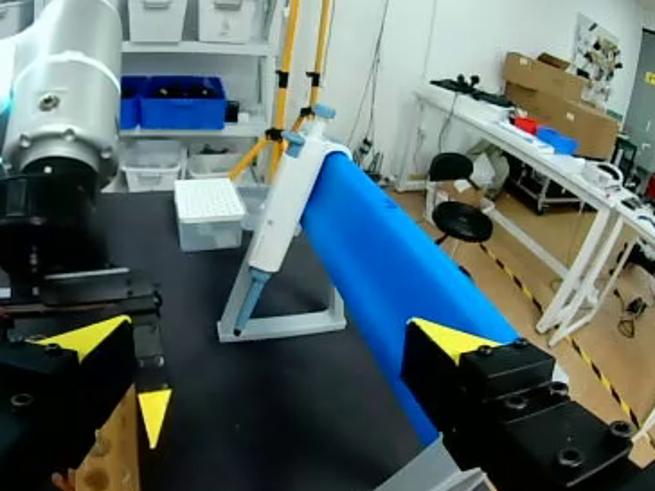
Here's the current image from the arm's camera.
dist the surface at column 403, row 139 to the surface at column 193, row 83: 1.7m
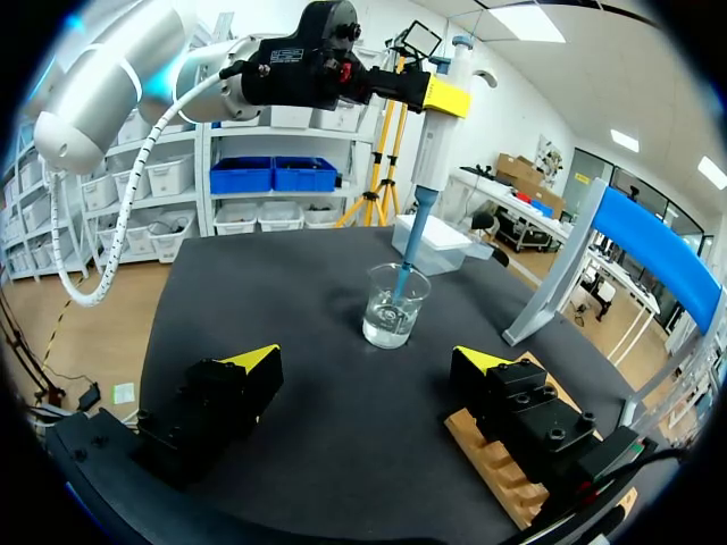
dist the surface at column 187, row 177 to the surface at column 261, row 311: 1.7m
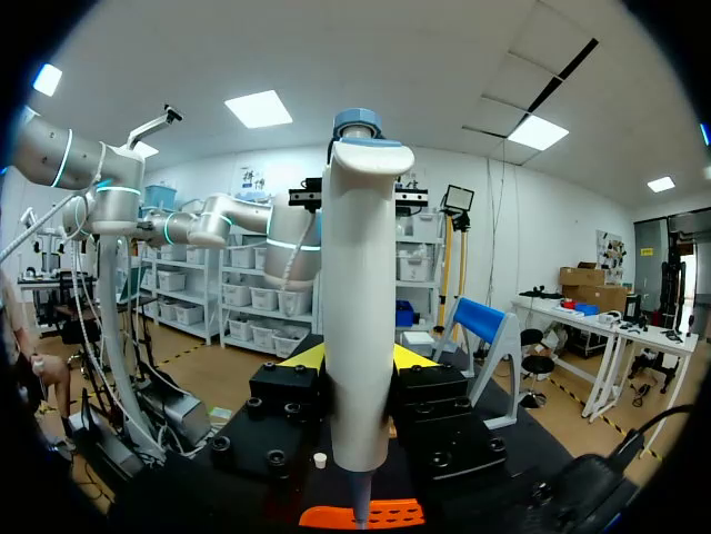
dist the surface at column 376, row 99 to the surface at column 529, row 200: 2.5m
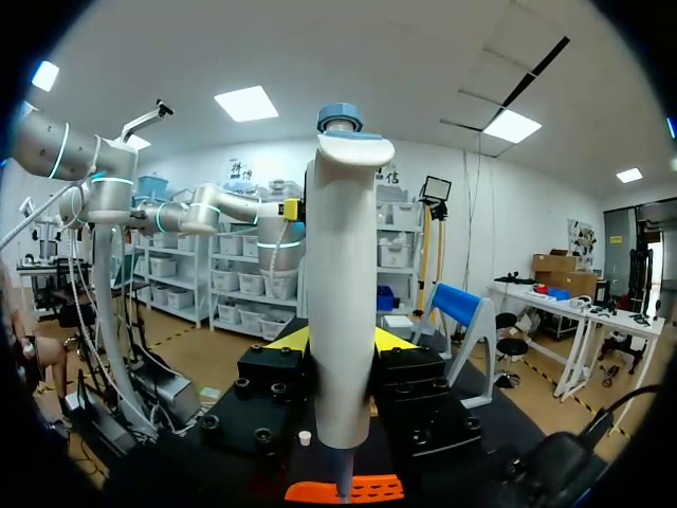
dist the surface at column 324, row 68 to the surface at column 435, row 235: 2.2m
